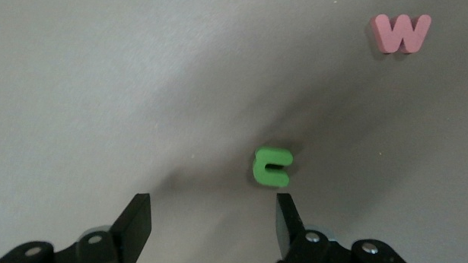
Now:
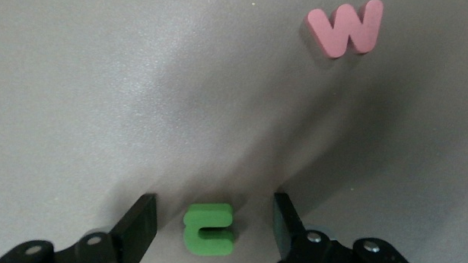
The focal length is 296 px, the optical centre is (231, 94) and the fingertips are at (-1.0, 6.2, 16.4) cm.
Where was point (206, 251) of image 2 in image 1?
[268, 181]
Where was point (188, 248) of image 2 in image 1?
[255, 177]
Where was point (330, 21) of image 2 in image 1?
[391, 25]
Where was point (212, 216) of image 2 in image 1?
[277, 155]
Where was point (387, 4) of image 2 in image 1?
[434, 19]
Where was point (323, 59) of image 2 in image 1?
[379, 52]
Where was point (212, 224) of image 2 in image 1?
[277, 162]
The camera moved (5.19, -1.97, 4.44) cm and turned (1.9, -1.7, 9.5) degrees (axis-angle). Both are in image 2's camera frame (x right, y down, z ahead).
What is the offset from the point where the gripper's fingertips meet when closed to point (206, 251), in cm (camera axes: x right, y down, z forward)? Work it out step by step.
Same point in image 1: (268, 181)
Lens distortion: small
With the camera's turn undone = (268, 181) rotated by (-1.9, 1.7, -9.5) degrees = (292, 184)
Disparity in x = 292 − 206 = 86 px
Pixels from centre = 292 − 231 = 61 px
Depth = (focal length × move right − pixels from centre × move ahead) ÷ disparity = (296 × 5.19 − 61 × 4.44) ÷ 86 = (1536.24 − 270.84) ÷ 86 = 1265.4 ÷ 86 = 14.7 cm
Right of the camera = (x − centre x) × depth ÷ focal length = (206 − 231) × 14.7 ÷ 296 = -1.2 cm
Down from the camera = (y − centre y) × depth ÷ focal length = (251 − 94) × 14.7 ÷ 296 = 7.8 cm
From the fingertips = (right, down, depth) − fingertips = (-1.2, 7.8, 14.7) − (-1.0, 6.2, 16.4) = (-0.2, 1.6, -1.7) cm
Would closing now pinch that exact spot? maybe
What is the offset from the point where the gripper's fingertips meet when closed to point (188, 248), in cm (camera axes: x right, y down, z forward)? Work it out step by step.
Same point in image 1: (255, 177)
Lens distortion: small
With the camera's turn undone = (255, 177) rotated by (-1.9, 1.7, -9.5) degrees = (278, 182)
Disparity in x = 278 − 188 = 90 px
Pixels from centre = 278 − 231 = 47 px
Depth = (focal length × move right − pixels from centre × move ahead) ÷ disparity = (296 × 5.19 − 47 × 4.44) ÷ 90 = (1536.24 − 208.68) ÷ 90 = 1327.56 ÷ 90 = 14.8 cm
Right of the camera = (x − centre x) × depth ÷ focal length = (188 − 231) × 14.8 ÷ 296 = -2.1 cm
Down from the camera = (y − centre y) × depth ÷ focal length = (248 − 94) × 14.8 ÷ 296 = 7.7 cm
From the fingertips = (right, down, depth) − fingertips = (-2.1, 7.7, 14.8) − (-1.0, 6.2, 16.4) = (-1.1, 1.5, -1.6) cm
Would closing now pinch that exact spot? maybe
